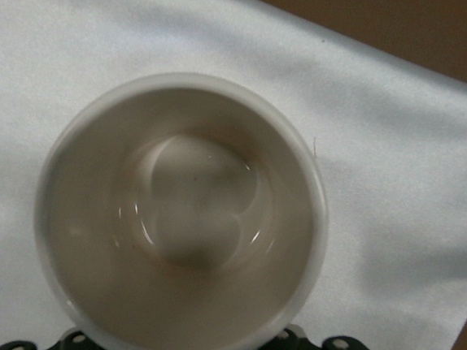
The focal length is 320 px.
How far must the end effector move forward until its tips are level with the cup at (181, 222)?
1.2 cm
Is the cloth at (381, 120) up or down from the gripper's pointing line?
up
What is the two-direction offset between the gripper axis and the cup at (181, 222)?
left 0.4 cm and up 4.1 cm
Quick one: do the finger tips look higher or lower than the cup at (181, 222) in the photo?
lower
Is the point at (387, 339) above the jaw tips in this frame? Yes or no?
no
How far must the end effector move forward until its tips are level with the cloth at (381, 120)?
1.6 cm
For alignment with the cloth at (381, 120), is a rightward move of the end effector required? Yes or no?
yes
